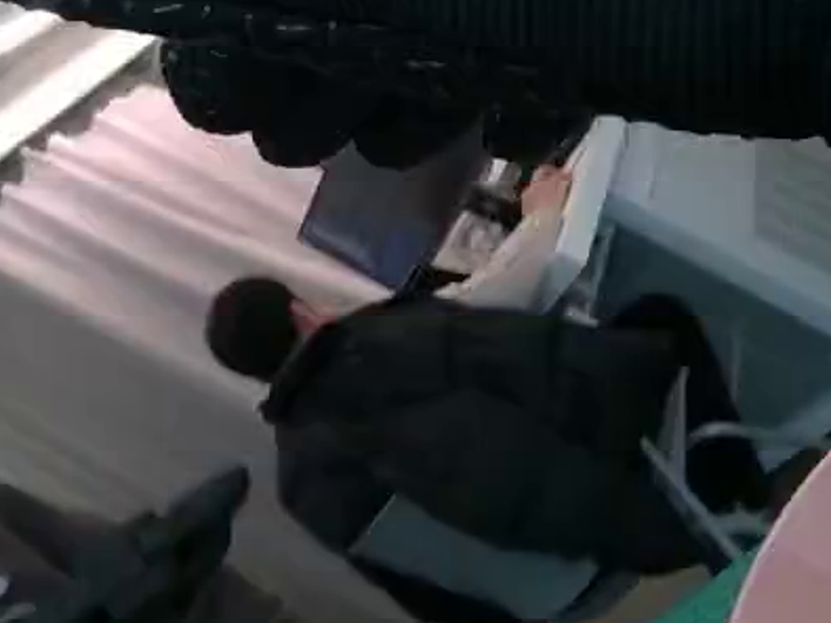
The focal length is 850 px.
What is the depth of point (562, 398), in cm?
115.6
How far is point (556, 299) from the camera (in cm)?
133.3
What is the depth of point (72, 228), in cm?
305.5
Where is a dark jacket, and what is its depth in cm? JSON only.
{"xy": [505, 421], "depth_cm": 115.5}
